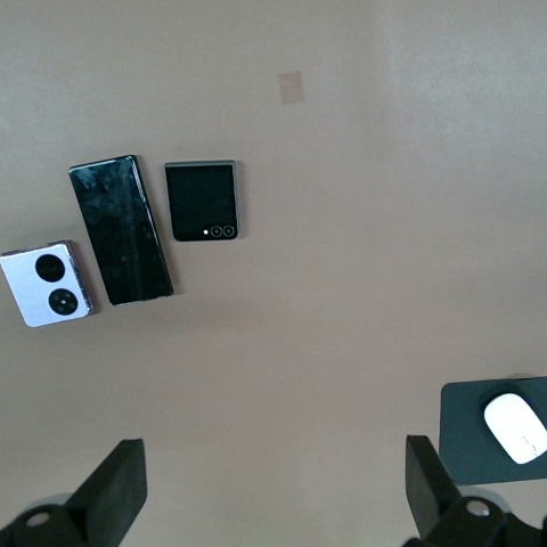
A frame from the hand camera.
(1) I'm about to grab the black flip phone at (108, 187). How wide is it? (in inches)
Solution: 2.9
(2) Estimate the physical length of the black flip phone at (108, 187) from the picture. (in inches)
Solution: 6.1
